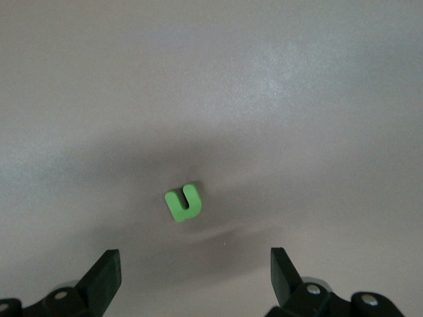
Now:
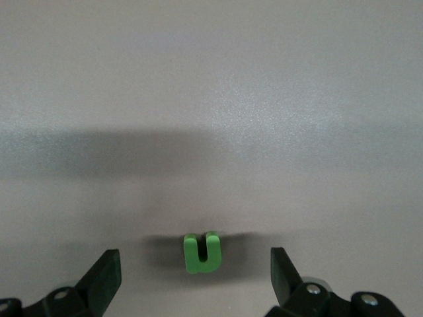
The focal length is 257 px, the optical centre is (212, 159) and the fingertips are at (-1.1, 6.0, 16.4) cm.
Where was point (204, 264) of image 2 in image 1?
[188, 210]
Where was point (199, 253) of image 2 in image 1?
[181, 203]
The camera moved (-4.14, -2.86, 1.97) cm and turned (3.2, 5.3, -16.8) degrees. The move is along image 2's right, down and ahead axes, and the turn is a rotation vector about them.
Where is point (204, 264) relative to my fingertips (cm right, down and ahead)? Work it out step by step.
Match in image 1: (188, 210)
Lens distortion: small
Without the rotation = (188, 210) rotated by (-3.2, -5.3, 16.8) degrees = (147, 213)
Parallax in x = 147 - 204 = -57 px
Pixels from centre = 147 - 212 = -65 px
Depth = (focal length × move right - pixels from centre × move ahead) / parallax = (257 × (-4.14) - (-65) × 1.97) / (-57) = (-1063.98 - (-128.05)) / (-57) = -935.93 / (-57) = 16.4 cm
Right of the camera = (x - centre x) × depth / focal length = (204 - 212) × 16.4 / 257 = -0.5 cm
Down from the camera = (y - centre y) × depth / focal length = (264 - 159) × 16.4 / 257 = 6.7 cm
From the fingertips = (right, down, depth) - fingertips = (-0.5, 6.7, 16.4) - (-1.1, 6.0, 16.4) = (0.6, 0.7, 0.0) cm
Between the fingers? yes
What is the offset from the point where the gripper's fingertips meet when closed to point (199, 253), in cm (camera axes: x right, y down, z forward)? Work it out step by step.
Match in image 1: (181, 203)
Lens distortion: small
Without the rotation = (181, 203) rotated by (-3.2, -5.3, 16.8) degrees = (142, 204)
Parallax in x = 142 - 199 = -57 px
Pixels from centre = 142 - 212 = -70 px
Depth = (focal length × move right - pixels from centre × move ahead) / parallax = (257 × (-4.14) - (-70) × 1.97) / (-57) = (-1063.98 - (-137.9)) / (-57) = -926.08 / (-57) = 16.2 cm
Right of the camera = (x - centre x) × depth / focal length = (199 - 212) × 16.2 / 257 = -0.8 cm
Down from the camera = (y - centre y) × depth / focal length = (253 - 159) × 16.2 / 257 = 5.9 cm
From the fingertips = (right, down, depth) - fingertips = (-0.8, 5.9, 16.2) - (-1.1, 6.0, 16.4) = (0.3, -0.1, -0.2) cm
Between the fingers? yes
